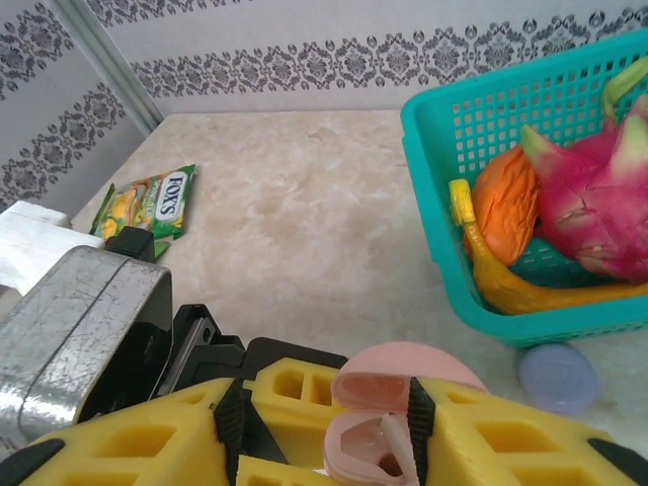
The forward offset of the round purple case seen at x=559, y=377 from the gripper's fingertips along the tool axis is 0.140m.
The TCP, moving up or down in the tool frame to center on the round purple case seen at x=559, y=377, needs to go 0.130m down.
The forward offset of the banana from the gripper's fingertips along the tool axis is 0.183m.
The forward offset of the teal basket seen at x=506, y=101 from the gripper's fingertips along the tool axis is 0.334m.
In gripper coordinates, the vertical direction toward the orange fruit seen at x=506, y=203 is down.
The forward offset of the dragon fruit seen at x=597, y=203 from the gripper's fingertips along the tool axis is 0.193m.
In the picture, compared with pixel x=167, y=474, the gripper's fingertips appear higher.
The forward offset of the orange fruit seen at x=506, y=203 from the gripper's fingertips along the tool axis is 0.243m.
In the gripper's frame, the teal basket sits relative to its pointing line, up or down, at 0.033m up.
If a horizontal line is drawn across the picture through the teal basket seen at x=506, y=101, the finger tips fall below it.
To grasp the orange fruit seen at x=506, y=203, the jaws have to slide right.
